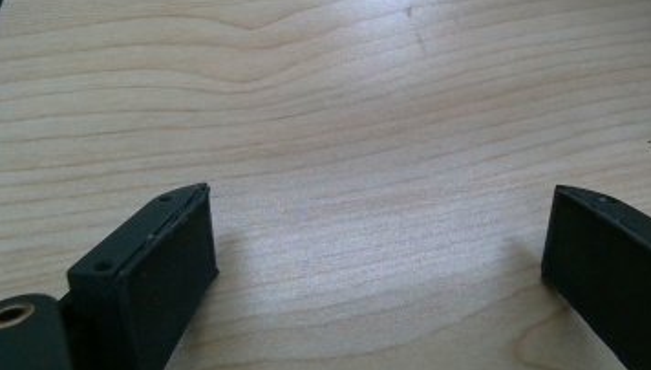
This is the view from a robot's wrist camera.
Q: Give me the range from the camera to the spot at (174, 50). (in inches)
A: 5.5 inches or so.
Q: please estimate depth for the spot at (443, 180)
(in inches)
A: It's roughly 4.4 inches from the lens.
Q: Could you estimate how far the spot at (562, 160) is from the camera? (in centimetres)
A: The depth is 11.4 centimetres.
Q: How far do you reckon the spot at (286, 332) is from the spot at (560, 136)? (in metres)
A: Looks like 0.098 metres.
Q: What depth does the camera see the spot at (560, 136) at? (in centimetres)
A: Approximately 11.8 centimetres.
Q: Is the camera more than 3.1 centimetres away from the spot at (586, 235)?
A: yes
